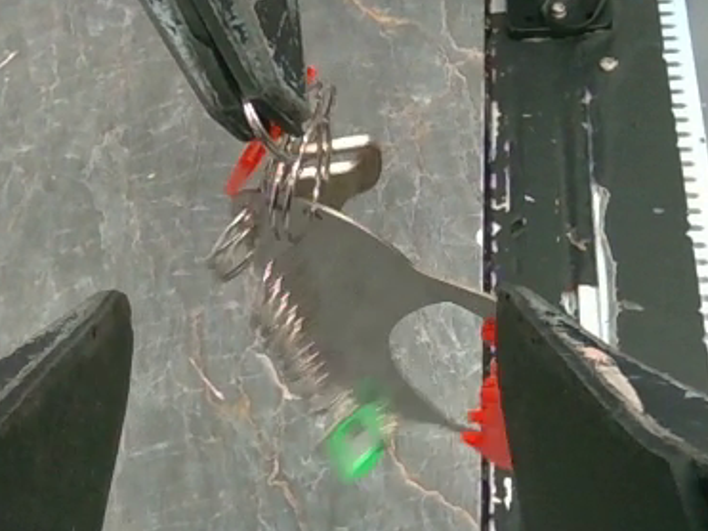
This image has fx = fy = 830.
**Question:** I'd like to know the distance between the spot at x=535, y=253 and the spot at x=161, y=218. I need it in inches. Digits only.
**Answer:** 9.5

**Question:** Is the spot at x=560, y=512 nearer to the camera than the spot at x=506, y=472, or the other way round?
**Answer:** spot at x=560, y=512

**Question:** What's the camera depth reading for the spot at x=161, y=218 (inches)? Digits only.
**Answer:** 21.3

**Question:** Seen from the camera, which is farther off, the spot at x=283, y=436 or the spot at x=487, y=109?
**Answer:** spot at x=487, y=109

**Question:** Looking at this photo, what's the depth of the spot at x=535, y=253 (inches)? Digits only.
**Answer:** 19.2

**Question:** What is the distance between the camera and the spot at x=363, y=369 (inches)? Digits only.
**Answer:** 18.2

